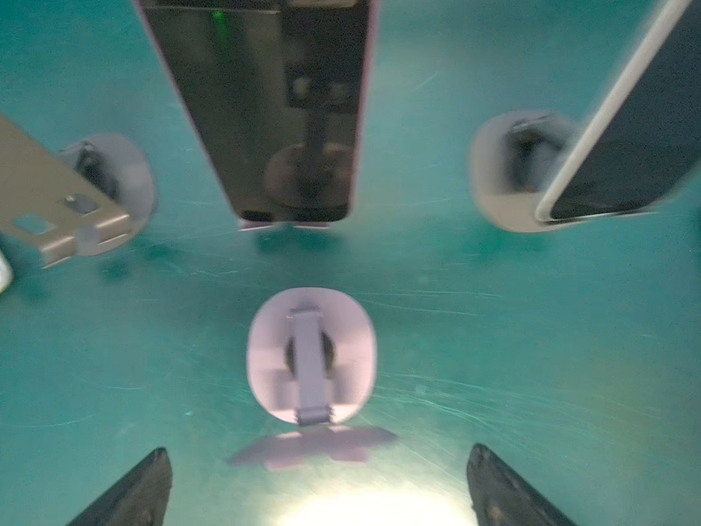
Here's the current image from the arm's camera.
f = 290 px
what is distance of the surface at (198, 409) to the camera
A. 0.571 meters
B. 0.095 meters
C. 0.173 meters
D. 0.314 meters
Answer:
C. 0.173 meters
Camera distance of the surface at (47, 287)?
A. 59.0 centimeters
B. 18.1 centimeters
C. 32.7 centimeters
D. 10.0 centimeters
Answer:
B. 18.1 centimeters
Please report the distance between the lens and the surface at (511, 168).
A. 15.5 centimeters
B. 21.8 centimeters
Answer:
B. 21.8 centimeters
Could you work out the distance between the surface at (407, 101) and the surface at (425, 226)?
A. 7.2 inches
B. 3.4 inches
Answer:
B. 3.4 inches
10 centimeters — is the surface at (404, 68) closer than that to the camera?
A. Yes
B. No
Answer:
B. No
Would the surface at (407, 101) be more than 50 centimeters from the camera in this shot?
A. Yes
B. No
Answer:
B. No
